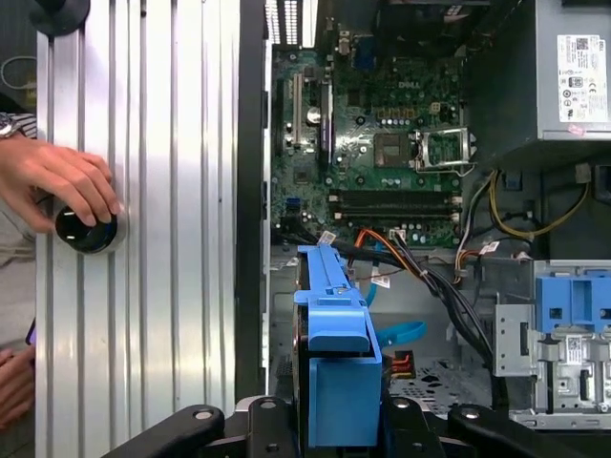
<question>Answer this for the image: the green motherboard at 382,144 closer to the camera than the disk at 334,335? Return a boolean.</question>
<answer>false</answer>
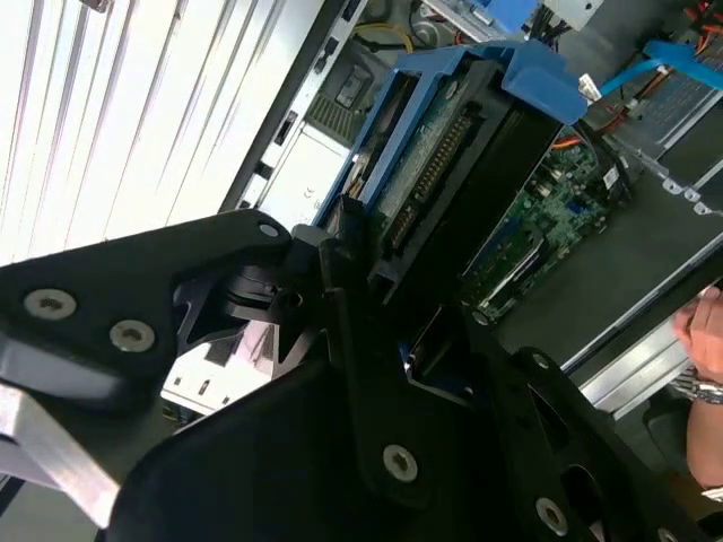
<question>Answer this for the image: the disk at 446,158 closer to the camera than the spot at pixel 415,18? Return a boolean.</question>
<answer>true</answer>
